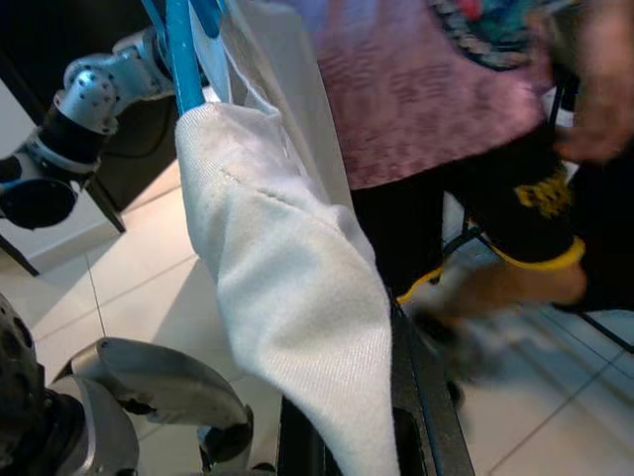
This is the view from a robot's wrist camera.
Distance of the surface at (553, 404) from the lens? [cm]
About 89.0 cm

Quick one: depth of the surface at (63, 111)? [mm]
About 369 mm

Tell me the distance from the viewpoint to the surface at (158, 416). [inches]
About 22.0 in

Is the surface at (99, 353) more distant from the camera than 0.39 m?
Yes

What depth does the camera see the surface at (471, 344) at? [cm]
About 100.9 cm

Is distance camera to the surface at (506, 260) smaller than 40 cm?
No

